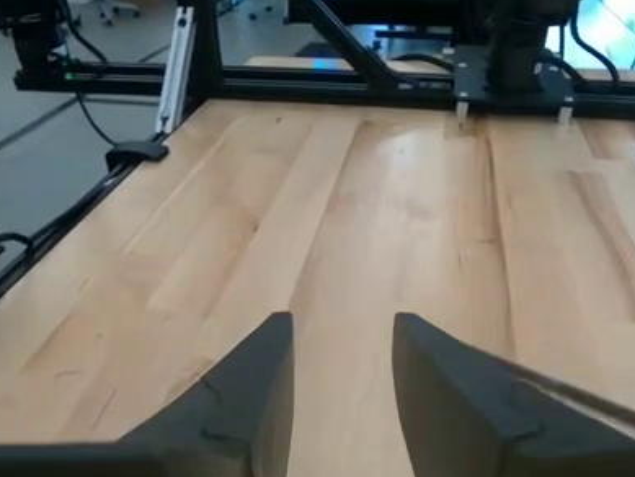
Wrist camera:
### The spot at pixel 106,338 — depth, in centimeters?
32.0 centimeters

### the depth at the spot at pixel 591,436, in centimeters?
6.1 centimeters

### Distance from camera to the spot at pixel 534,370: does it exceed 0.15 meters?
yep

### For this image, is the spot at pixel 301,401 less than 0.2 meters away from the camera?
nope

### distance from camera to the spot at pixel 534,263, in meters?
0.375 meters

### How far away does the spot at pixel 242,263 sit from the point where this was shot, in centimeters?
38.0 centimeters

